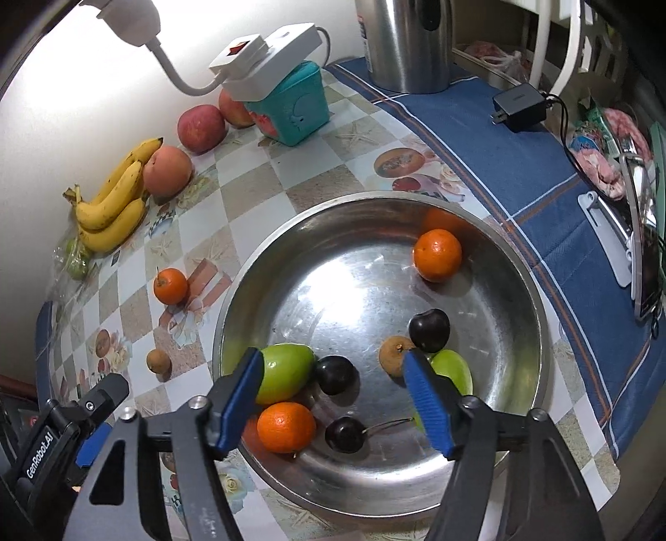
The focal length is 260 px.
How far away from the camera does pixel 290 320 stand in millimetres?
195

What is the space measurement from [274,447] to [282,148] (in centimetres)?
29.3

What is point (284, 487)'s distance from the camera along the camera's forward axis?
0.127 metres

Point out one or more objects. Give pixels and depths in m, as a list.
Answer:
- small brown fruit [391,352]: 0.151 m
- orange [286,428]: 0.137 m
- dark plum [429,331]: 0.150 m
- bowl [537,333]: 0.124 m

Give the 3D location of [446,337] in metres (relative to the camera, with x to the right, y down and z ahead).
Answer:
(0.074, 0.033, 0.151)

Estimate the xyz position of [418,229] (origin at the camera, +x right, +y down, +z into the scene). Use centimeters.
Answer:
(6.5, -4.3, 18.2)

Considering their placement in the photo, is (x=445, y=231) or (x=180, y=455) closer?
(x=180, y=455)

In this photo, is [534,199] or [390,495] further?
[534,199]

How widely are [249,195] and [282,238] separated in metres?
0.098

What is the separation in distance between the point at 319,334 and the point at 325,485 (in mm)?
113

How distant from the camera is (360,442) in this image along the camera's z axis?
145 mm

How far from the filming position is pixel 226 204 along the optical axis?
0.250 m

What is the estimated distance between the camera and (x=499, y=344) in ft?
0.497

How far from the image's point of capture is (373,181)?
219mm

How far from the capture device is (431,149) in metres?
0.217

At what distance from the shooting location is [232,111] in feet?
0.871

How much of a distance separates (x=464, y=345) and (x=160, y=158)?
0.379 m

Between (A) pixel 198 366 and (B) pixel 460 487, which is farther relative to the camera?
(A) pixel 198 366
